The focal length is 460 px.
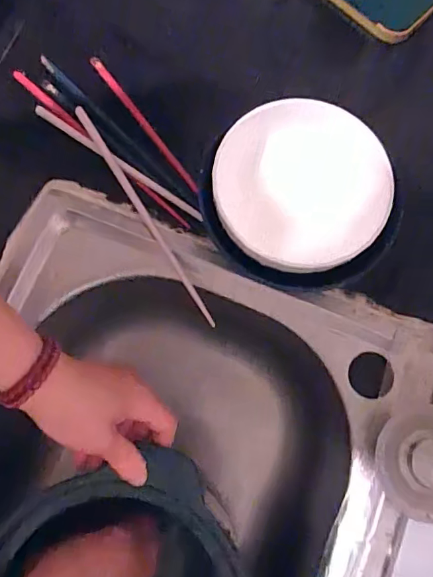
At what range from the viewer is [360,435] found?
1.307ft

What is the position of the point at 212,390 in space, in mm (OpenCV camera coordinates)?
(-4, 113, 517)

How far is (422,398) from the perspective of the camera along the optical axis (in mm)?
391

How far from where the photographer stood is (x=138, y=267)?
43.2 cm

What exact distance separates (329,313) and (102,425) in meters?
0.22

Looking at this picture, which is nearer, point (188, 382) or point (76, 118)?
point (76, 118)

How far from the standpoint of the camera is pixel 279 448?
1.608 ft

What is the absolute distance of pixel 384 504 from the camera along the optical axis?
1.218 ft

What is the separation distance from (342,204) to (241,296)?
4.90 inches

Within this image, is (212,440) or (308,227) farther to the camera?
(212,440)

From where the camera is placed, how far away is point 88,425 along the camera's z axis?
0.33 metres

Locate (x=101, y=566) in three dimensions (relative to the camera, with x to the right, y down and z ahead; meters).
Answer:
(-0.102, 0.248, 0.413)

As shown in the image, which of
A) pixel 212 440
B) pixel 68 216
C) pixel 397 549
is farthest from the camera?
pixel 212 440

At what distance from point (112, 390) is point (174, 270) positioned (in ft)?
0.44

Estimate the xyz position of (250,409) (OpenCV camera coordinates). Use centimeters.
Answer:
(3.7, 13.2, 50.5)

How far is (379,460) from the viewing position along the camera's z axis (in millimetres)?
382

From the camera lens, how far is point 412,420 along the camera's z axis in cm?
38.3

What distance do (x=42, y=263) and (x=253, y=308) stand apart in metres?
0.20

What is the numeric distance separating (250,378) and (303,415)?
0.07m

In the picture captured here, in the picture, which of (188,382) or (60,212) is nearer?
(60,212)

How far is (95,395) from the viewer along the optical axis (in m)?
0.33

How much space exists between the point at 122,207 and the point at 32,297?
117 mm

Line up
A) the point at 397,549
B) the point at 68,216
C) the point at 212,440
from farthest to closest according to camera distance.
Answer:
1. the point at 212,440
2. the point at 68,216
3. the point at 397,549
